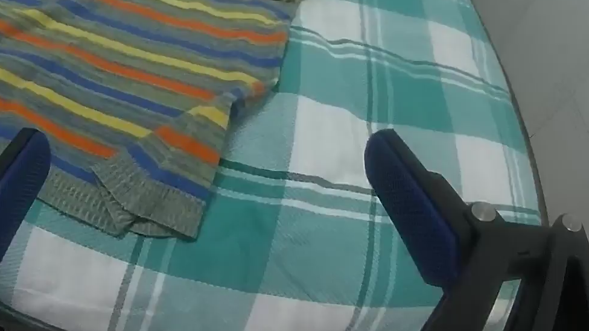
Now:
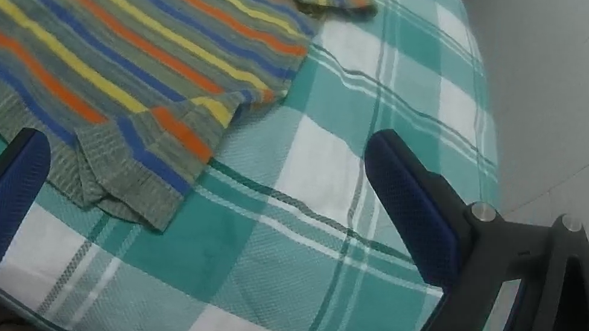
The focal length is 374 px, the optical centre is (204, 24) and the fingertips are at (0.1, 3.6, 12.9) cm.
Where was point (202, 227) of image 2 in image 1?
[231, 224]
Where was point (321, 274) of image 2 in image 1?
[357, 238]
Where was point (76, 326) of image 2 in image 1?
out of view
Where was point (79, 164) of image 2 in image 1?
[104, 198]
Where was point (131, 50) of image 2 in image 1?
[123, 82]
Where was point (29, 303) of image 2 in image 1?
out of view
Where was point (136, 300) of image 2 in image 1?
[190, 307]
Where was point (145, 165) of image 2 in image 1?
[162, 182]
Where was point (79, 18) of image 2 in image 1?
[68, 66]
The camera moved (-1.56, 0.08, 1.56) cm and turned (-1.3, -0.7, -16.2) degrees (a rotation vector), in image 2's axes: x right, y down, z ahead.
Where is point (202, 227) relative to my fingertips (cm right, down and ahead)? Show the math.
Same point in image 1: (231, 224)
Lens distortion: too large to triangulate
Estimated depth ≈ 21.2 cm
Right of the camera ≈ -0.1 cm
Down from the camera ≈ 12.8 cm
Offset = (right, down, depth) − fingertips = (-0.1, 12.8, 21.2) − (0.1, 3.6, 12.9) = (-0.2, 9.2, 8.3) cm
If I closed now, would that point be between the fingertips? no
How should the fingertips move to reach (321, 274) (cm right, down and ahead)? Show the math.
Same point in image 1: (357, 238)
Lens distortion: too large to triangulate
Estimated depth ≈ 20.8 cm
Right of the camera ≈ 8.2 cm
Down from the camera ≈ 17.4 cm
Offset = (right, down, depth) − fingertips = (8.2, 17.4, 20.8) − (0.1, 3.6, 12.9) = (8.1, 13.8, 7.9) cm
If I closed now, would that point be between the fingertips? no
